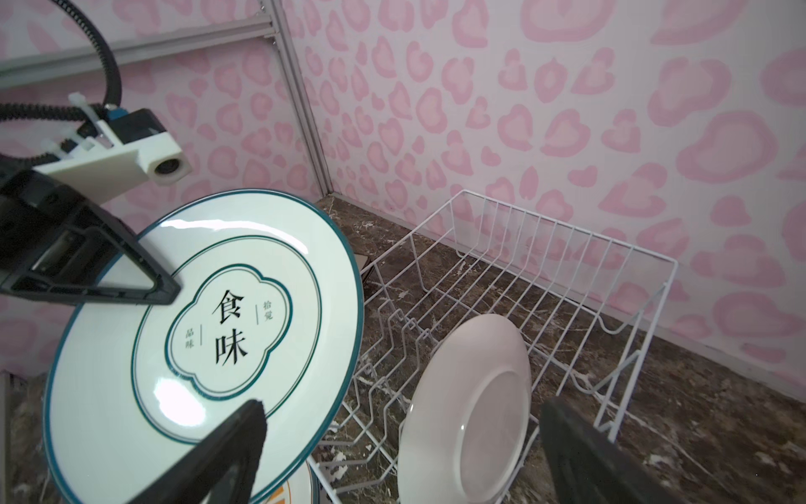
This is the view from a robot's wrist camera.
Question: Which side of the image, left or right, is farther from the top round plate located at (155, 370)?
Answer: right

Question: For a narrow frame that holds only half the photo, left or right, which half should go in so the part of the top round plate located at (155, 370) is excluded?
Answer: right

